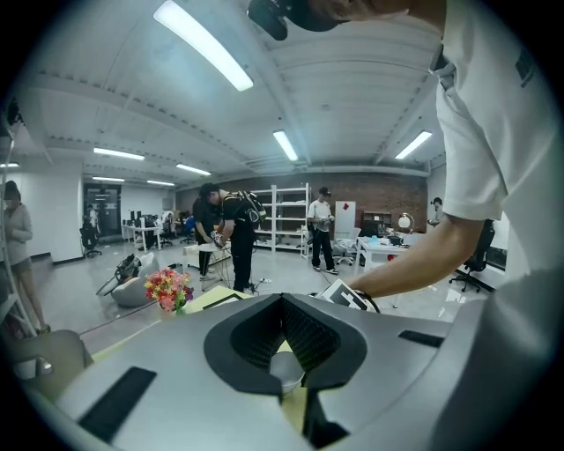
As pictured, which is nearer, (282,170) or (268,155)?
(268,155)

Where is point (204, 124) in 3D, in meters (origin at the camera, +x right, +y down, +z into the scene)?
(-1.563, -2.086, 2.093)

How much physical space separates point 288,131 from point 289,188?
2.107m

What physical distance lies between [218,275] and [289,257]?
1937mm

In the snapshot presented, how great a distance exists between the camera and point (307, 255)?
3.503 m

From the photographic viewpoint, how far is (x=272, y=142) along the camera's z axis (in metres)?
3.025

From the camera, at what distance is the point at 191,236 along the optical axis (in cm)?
504.5

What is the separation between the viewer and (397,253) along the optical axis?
47.78 inches

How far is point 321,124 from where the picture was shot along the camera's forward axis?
2.246m

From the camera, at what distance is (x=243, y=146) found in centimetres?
321.9

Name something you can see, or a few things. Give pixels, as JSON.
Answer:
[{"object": "cup", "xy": [285, 371]}]

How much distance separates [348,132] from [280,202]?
9.404ft

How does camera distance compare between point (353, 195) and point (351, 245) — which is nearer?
point (351, 245)

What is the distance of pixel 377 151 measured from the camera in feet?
9.546

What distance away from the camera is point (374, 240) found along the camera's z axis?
1.615 metres

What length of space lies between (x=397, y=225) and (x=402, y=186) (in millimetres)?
1289

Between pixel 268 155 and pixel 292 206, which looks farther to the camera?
pixel 292 206

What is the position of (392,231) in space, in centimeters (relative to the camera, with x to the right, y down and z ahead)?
(328.0, 13.3, 327.4)
